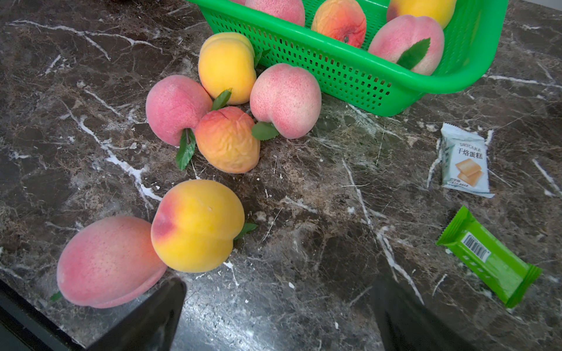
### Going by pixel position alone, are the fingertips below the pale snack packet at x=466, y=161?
Yes

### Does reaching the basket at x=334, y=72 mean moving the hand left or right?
Right

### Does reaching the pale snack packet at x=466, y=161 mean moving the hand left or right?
Right

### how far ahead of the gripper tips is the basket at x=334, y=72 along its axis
19.4 centimeters

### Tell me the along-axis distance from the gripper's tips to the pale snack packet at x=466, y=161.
15.7 centimeters

